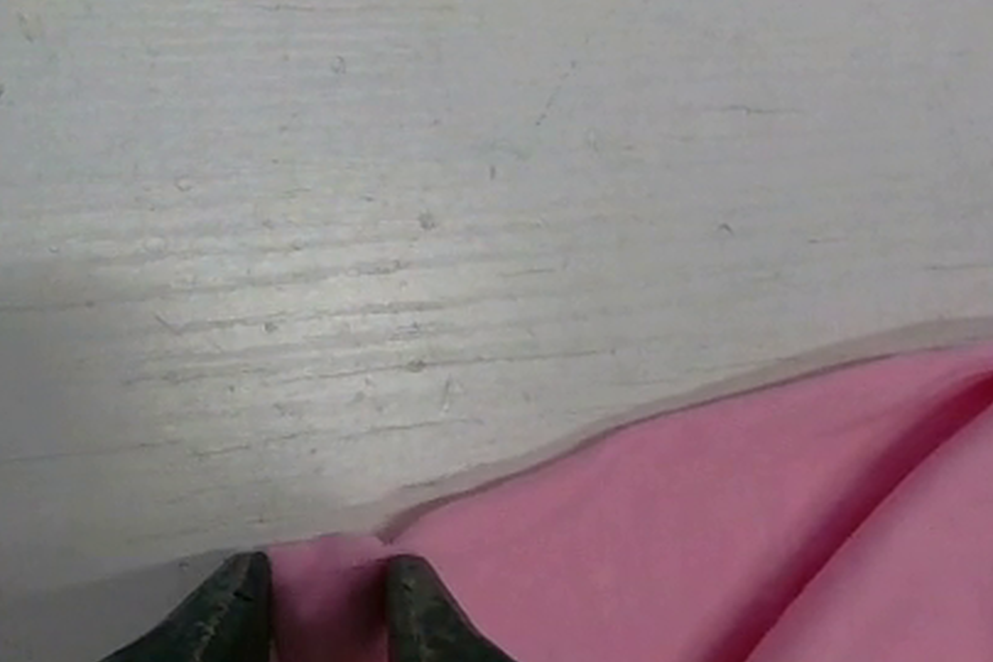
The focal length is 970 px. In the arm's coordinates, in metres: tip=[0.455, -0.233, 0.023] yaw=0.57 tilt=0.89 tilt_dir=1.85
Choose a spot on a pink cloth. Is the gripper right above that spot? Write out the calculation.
Pink cloth: at (923, 533)
Where the gripper would land: (324, 574)
Offset right in the image ≈ 0.111 m
Offset up in the image ≈ 0.003 m
Image right, in the arm's axes = (cos(yaw), sin(yaw)) = (cos(0.57), sin(0.57)) = (0.842, 0.540)
Image up, in the arm's axes = (-sin(yaw), cos(yaw)) = (-0.540, 0.842)
Move = offset right · image right + offset up · image up = 0.111 · (0.842, 0.540) + 0.003 · (-0.540, 0.842) = (0.092, 0.062) m
Goal = tip + move = (0.455, -0.233) + (0.092, 0.062) = (0.547, -0.171) m
Length of the move = √(0.092² + 0.062²) = 0.111 m
Lined up (within 0.02 m)? 0.111 ≥ 0.02, so no
